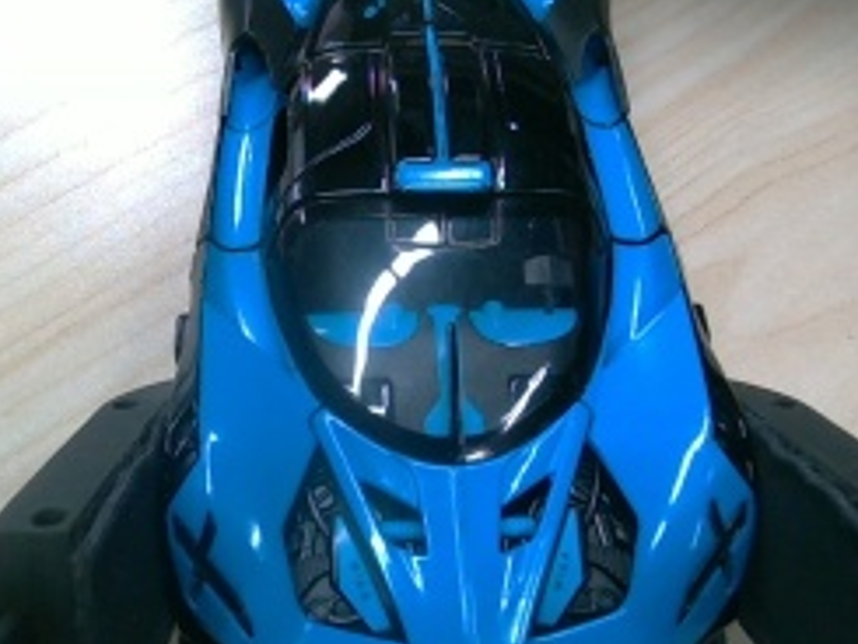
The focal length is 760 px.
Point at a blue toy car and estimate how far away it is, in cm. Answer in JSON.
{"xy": [460, 512], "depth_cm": 7.4}
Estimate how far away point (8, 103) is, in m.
0.15
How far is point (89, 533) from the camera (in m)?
0.07
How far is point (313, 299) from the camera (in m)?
0.08
